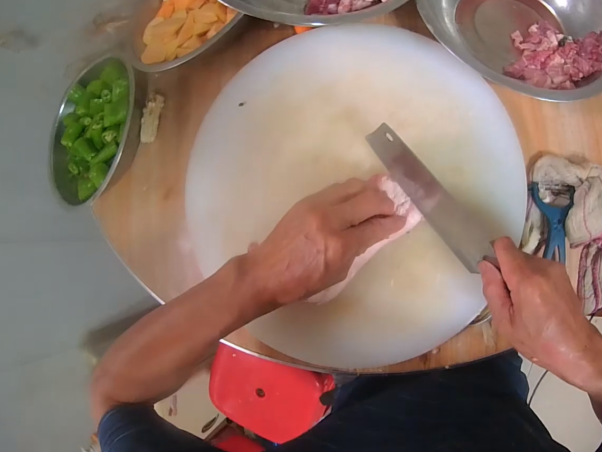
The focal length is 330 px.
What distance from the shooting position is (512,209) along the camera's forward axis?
299 millimetres

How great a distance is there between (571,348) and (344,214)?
0.231m

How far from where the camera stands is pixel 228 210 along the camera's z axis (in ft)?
1.328

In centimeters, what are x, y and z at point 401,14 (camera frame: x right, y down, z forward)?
(12.6, -29.2, 36.2)

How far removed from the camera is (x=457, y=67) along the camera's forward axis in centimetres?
31.7

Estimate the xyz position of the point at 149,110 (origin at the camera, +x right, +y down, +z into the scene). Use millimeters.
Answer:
(-251, -179, 461)

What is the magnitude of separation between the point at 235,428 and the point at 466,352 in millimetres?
1045

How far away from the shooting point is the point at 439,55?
1.069ft

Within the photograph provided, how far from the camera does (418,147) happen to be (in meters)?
0.337

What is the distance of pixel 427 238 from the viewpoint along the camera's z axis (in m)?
0.328

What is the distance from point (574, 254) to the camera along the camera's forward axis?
298 millimetres

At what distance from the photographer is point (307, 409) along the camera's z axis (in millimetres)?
712

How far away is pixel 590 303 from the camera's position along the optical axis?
28.3 centimetres

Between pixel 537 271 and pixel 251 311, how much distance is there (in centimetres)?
24.6

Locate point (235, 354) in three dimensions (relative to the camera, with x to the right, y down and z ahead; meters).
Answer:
(-0.170, 0.314, 0.749)

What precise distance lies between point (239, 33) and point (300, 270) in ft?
1.338

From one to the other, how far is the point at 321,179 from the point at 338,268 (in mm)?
133
